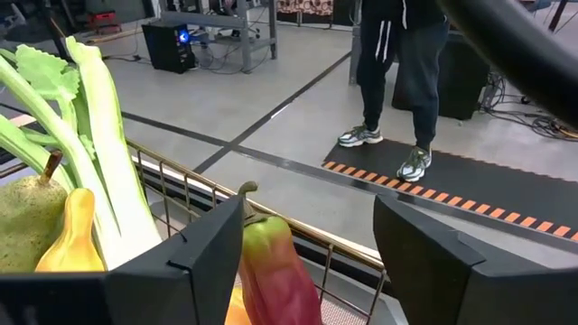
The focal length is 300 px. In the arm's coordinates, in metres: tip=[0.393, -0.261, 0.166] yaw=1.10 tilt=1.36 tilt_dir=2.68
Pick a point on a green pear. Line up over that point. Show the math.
Green pear: at (32, 197)
Where the gripper would land: (314, 304)
Gap right in the image ≈ -0.171 m
Gap up in the image ≈ 0.058 m
Image right, in the arm's axes = (cos(yaw), sin(yaw)) = (cos(1.10), sin(1.10)) = (0.454, 0.891)
Image up, in the arm's axes = (-sin(yaw), cos(yaw)) = (-0.891, 0.454)
Move = gap right × image right + gap up × image up = -0.171 × (0.454, 0.891) + 0.058 × (-0.891, 0.454) = (-0.129, -0.126) m
Target = tip + move = (0.393, -0.261) + (-0.129, -0.126) = (0.264, -0.387) m
Length of the move = √((-0.129)² + (-0.126)²) = 0.180 m
Already lined up (within 0.02 m)? 0.180 ≥ 0.02, so no
